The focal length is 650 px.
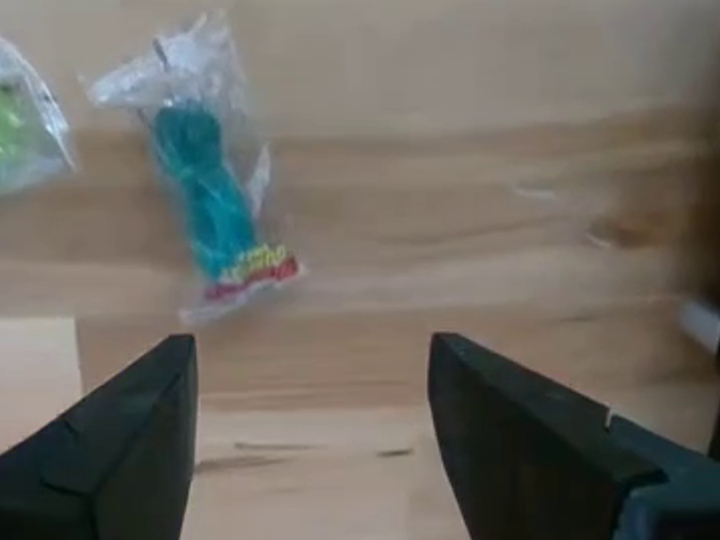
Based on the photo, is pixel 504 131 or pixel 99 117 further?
pixel 504 131

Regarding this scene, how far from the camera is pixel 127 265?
0.569 feet

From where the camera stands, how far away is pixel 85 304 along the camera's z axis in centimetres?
17.5

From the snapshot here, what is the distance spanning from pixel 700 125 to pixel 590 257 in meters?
0.047

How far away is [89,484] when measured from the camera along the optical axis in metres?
0.058

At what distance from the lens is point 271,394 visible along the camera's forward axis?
0.198 metres

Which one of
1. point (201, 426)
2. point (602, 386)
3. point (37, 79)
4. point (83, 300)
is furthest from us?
point (602, 386)

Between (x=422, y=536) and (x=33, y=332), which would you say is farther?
(x=422, y=536)

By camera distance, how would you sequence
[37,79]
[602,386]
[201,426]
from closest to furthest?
[37,79] < [201,426] < [602,386]

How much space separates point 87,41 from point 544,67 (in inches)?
4.66

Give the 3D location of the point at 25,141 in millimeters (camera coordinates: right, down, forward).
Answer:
(-85, -33, 154)

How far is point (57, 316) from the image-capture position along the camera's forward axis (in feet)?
0.570

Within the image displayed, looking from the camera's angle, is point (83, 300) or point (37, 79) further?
point (83, 300)

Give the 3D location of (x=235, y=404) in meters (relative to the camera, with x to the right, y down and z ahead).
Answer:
(-0.038, 0.041, 0.197)

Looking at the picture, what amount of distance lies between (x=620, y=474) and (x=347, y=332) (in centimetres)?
13.2

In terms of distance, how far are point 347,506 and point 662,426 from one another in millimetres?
109

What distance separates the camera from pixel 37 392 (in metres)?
0.181

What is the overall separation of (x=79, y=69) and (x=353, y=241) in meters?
0.086

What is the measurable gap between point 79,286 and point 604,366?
16.4 centimetres

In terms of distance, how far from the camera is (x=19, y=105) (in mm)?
151

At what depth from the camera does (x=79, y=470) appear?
0.197 feet

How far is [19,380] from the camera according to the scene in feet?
0.585

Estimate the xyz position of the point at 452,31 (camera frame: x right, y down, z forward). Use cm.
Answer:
(2.3, -6.1, 17.1)
